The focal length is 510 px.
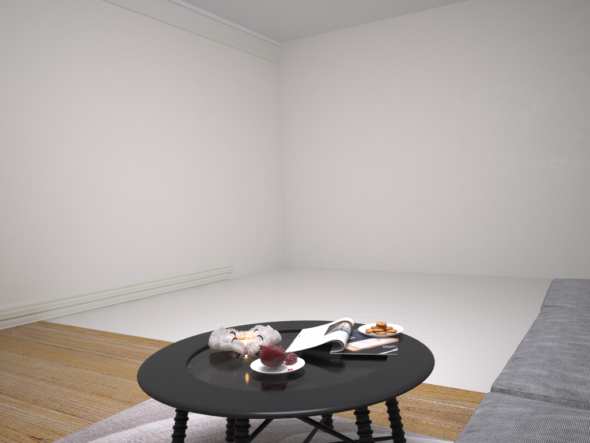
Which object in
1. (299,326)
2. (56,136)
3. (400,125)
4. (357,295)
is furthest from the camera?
(400,125)

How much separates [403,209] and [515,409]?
5371 millimetres

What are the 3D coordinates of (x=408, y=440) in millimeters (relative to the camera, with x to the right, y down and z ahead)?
(356, 838, 1956)

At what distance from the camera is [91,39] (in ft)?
15.6

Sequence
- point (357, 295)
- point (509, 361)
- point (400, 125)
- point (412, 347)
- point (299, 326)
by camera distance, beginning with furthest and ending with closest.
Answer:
point (400, 125) → point (357, 295) → point (299, 326) → point (412, 347) → point (509, 361)

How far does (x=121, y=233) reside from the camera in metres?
5.03

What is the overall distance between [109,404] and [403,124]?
4972 millimetres

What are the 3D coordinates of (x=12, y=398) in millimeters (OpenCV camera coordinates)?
(-1521, 886, 2568)

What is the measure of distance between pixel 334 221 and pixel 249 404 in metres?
5.79

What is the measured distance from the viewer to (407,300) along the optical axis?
4701 mm

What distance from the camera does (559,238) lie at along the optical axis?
5584 mm

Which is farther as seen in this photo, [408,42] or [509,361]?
[408,42]

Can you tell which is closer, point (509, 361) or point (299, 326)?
point (509, 361)

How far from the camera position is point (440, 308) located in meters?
4.32

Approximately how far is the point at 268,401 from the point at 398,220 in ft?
17.7

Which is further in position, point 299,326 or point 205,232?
point 205,232

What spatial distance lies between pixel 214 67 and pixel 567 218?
14.5 ft

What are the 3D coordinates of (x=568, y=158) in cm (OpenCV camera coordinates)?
(272, -69, 550)

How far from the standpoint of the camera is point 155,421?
2.21m

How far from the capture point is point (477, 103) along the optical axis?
234 inches

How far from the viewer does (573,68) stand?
5.43 metres

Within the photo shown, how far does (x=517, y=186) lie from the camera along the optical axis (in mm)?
5779

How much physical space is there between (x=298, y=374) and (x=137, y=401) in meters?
1.32
